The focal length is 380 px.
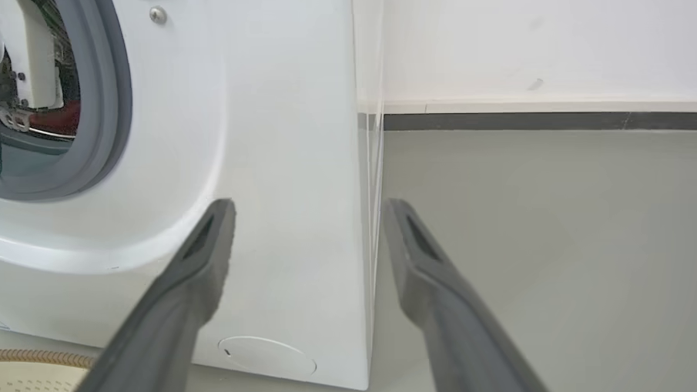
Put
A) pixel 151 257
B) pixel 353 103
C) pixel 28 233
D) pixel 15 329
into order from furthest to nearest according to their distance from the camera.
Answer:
pixel 15 329, pixel 28 233, pixel 151 257, pixel 353 103

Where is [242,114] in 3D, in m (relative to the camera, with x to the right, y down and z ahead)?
(-0.059, -0.045, 0.203)

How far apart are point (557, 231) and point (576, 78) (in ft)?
1.094

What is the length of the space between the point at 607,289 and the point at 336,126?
56.1 centimetres

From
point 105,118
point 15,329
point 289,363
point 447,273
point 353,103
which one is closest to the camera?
point 447,273

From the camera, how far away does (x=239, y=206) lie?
0.256m

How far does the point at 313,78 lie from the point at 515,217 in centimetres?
60.2

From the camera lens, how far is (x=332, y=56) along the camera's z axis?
0.578 ft

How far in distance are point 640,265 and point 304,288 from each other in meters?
0.554

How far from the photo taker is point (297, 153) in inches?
8.59

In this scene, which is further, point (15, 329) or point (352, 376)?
point (15, 329)

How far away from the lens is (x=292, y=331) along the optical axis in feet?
1.241

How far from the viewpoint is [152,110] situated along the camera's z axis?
231 millimetres

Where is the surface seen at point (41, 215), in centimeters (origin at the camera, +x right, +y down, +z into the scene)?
(-29.4, 1.9, 32.8)

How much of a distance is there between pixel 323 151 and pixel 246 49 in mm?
69

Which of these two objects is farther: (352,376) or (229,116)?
(352,376)

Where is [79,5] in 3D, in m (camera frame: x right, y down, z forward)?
(-0.145, -0.104, 0.184)

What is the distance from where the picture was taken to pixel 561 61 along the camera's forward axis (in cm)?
77.3

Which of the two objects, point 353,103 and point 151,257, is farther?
point 151,257

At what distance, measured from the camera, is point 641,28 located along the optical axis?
0.712m

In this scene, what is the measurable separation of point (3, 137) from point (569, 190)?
85.4 cm

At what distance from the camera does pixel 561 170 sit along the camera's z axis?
0.775 m

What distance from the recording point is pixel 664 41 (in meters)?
0.722
